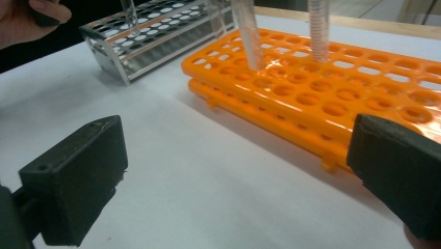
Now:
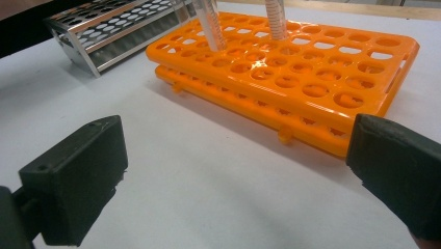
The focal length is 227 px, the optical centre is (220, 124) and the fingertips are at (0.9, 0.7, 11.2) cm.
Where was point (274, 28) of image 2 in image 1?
[316, 50]
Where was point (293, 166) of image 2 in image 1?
[337, 195]
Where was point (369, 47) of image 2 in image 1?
[419, 75]
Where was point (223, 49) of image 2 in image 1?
[260, 67]
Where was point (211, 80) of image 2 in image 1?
[247, 98]
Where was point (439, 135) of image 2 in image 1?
out of view
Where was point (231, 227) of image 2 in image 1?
out of view
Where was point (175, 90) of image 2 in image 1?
[209, 106]
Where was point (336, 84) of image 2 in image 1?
[384, 113]
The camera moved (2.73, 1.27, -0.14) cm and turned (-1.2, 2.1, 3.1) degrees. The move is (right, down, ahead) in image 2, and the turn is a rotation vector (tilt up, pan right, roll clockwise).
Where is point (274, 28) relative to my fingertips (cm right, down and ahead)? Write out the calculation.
In image 1: (316, 50)
Lens distortion: small
With the camera's turn undone = (316, 50) rotated by (1.2, -2.1, -3.1) degrees = (303, 41)
Shift in x = 303 − 274 = 29 px
Pixels from centre = 303 − 220 = 83 px
Depth = (focal length × move right − pixels from centre × move ahead) ÷ shift = (227 × 2.73 − 83 × (-0.14)) ÷ 29 = (619.71 − (-11.62)) ÷ 29 = 631.33 ÷ 29 = 21.8 cm
Right of the camera = (x − centre x) × depth ÷ focal length = (274 − 220) × 21.8 ÷ 227 = 5.2 cm
Down from the camera = (y − centre y) × depth ÷ focal length = (28 − 124) × 21.8 ÷ 227 = -9.2 cm
From the fingertips = (right, down, depth) − fingertips = (5.2, -9.2, 21.8) − (0.9, 0.7, 11.2) = (4.3, -9.9, 10.6) cm
Between the fingers? no
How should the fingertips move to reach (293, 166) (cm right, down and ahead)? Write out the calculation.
In image 1: (337, 195)
Lens distortion: small
With the camera's turn undone = (337, 195) rotated by (1.2, -2.1, -3.1) degrees = (329, 183)
Shift in x = 329 − 293 = 36 px
Pixels from centre = 329 − 220 = 109 px
Depth = (focal length × move right − pixels from centre × move ahead) ÷ shift = (227 × 2.73 − 109 × (-0.14)) ÷ 36 = (619.71 − (-15.26)) ÷ 36 = 634.97 ÷ 36 = 17.6 cm
Right of the camera = (x − centre x) × depth ÷ focal length = (293 − 220) × 17.6 ÷ 227 = 5.7 cm
Down from the camera = (y − centre y) × depth ÷ focal length = (166 − 124) × 17.6 ÷ 227 = 3.3 cm
From the fingertips = (right, down, depth) − fingertips = (5.7, 3.3, 17.6) − (0.9, 0.7, 11.2) = (4.8, 2.6, 6.4) cm
Between the fingers? no
